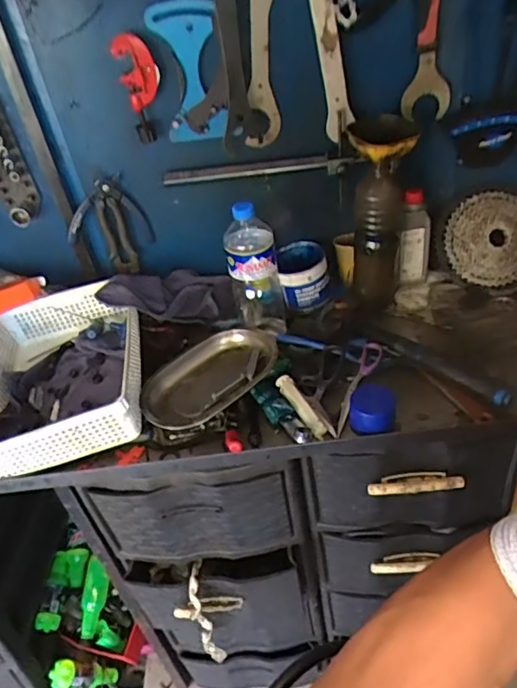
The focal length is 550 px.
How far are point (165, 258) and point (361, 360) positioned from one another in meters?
0.429

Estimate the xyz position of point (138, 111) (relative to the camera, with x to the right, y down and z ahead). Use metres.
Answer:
(-0.186, -0.363, 0.851)

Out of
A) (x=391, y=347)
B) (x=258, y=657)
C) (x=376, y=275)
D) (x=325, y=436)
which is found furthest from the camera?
(x=258, y=657)

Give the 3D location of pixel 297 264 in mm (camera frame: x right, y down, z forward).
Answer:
(76, -156, 1063)

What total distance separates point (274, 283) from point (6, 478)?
1.690 feet

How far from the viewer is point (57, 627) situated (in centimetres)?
128.1

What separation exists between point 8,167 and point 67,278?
0.740 ft

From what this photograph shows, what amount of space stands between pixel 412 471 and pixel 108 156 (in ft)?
2.294

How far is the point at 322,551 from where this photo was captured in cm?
97.3

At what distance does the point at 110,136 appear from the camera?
0.881 metres

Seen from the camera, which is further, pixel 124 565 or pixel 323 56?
pixel 124 565

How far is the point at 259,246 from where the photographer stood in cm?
86.4

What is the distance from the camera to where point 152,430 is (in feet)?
2.653

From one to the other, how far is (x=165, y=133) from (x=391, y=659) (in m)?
0.797

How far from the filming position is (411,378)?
2.754 ft

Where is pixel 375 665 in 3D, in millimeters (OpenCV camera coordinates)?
(75, 206, 350)

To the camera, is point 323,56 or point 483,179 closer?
point 323,56

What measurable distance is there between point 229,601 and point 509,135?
907 millimetres

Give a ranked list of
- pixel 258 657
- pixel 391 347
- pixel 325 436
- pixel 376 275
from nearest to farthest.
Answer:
pixel 325 436
pixel 391 347
pixel 376 275
pixel 258 657

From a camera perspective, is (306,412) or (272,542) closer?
(306,412)

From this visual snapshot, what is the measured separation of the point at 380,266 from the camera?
37.93 inches

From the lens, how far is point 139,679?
135.1 centimetres

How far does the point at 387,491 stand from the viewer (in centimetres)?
81.5
